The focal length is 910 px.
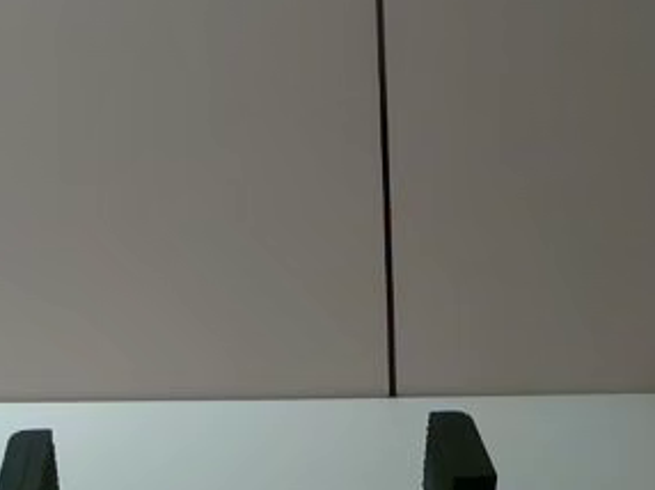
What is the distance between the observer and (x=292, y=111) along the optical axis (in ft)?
1.754

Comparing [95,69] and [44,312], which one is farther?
[44,312]

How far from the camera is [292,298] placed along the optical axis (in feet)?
1.878

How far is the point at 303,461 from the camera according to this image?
0.521 m

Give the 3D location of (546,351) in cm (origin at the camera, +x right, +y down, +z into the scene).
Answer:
(13.3, 6.5, 58.2)

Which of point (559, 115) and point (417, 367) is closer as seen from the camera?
point (559, 115)

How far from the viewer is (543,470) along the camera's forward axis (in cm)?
51.1

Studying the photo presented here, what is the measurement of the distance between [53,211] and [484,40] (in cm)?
28.0

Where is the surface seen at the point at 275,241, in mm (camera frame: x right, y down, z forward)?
(-33, -2, 560)

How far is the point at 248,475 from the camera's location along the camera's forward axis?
20.01 inches

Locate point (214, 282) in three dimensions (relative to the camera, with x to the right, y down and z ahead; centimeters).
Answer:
(-7.2, 2.4, 56.9)

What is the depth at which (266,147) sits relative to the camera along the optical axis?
54.2 cm

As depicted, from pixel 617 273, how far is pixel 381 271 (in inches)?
5.50

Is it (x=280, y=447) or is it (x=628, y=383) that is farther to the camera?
(x=628, y=383)

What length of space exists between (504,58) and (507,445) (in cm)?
22.1

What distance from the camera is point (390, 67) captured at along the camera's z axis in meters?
0.526

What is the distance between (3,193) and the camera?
1.807ft

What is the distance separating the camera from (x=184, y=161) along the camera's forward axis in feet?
1.786

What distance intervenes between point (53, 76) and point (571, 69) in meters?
0.303

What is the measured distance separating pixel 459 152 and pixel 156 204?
185 mm

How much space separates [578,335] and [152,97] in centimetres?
29.8
